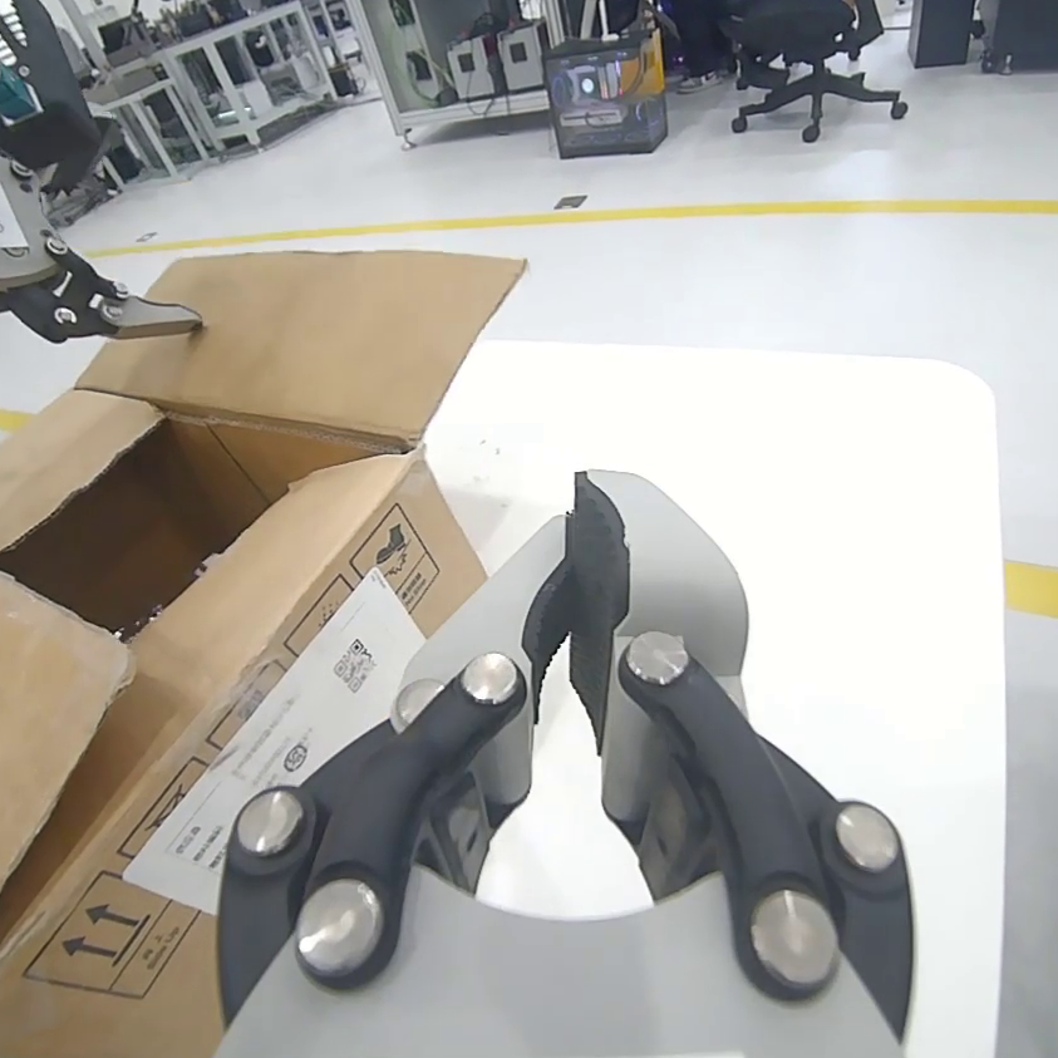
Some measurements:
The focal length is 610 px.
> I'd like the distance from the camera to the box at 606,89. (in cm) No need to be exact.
253 cm
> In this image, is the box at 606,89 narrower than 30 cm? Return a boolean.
false
